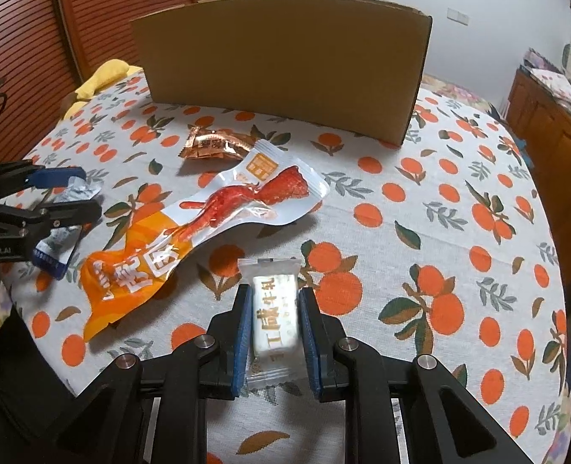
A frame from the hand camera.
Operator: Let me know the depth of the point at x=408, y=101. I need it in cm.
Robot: 17.5 centimeters
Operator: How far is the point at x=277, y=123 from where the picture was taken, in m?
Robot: 0.234 meters
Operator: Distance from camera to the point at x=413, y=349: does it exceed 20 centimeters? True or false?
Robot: false
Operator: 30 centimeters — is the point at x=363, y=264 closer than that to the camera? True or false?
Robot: true
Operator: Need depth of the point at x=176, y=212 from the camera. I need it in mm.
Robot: 154 millimeters
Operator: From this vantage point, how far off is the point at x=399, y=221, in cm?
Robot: 16.3 centimeters
